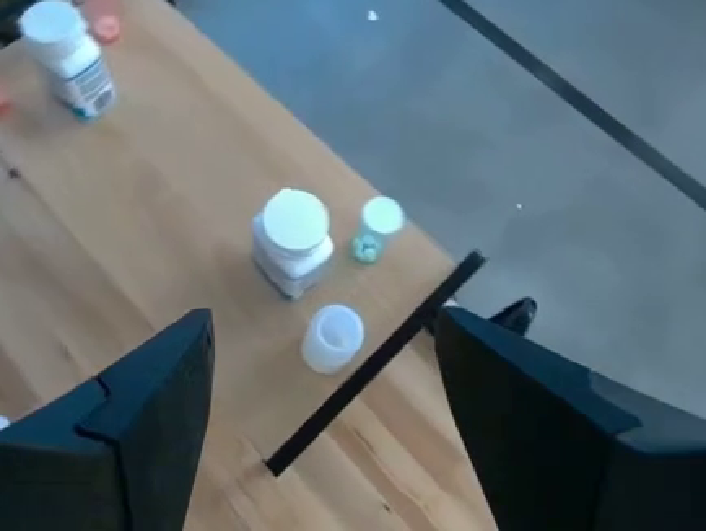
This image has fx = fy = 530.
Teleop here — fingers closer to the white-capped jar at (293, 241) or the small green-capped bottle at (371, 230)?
The white-capped jar
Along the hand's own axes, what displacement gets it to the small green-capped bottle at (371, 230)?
4.6 cm to the right, then 5.9 cm down, then 22.5 cm forward
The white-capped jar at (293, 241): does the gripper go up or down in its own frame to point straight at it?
Down
